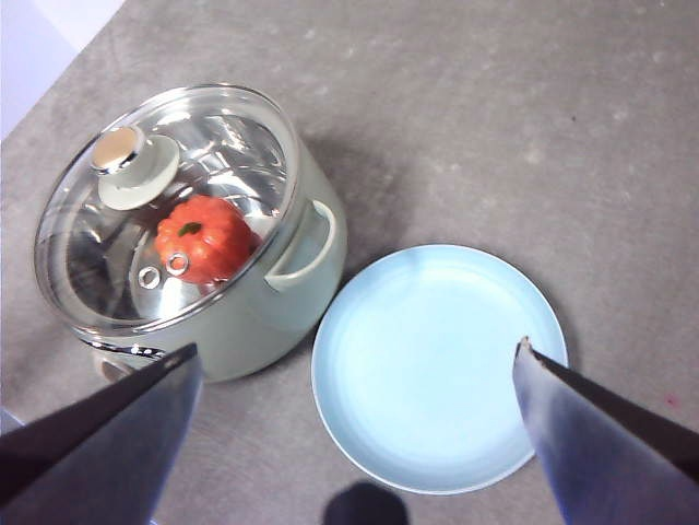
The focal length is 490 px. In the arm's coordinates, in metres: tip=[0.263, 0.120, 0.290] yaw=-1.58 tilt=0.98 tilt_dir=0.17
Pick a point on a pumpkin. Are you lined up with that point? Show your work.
Pumpkin: at (202, 237)
Spot straight below the gripper: (444, 498)
Error right in the picture ≈ -0.174 m
Error up in the picture ≈ 0.186 m
Picture right, in the arm's axes = (cos(yaw), sin(yaw)) = (cos(-1.58), sin(-1.58)) = (-0.009, -1.000)
Picture up, in the arm's axes = (-sin(yaw), cos(yaw)) = (1.000, -0.009)
Move = error right * picture right + error up * picture up = -0.174 * (-0.009, -1.000) + 0.186 * (1.000, -0.009) = (0.188, 0.172) m
Goal = tip + move = (0.263, 0.120) + (0.188, 0.172) = (0.451, 0.292) m
Length of the move = sqrt(0.188^2 + 0.172^2) = 0.255 m
Lined up (within 0.02 m)? 0.255 >= 0.02, so no
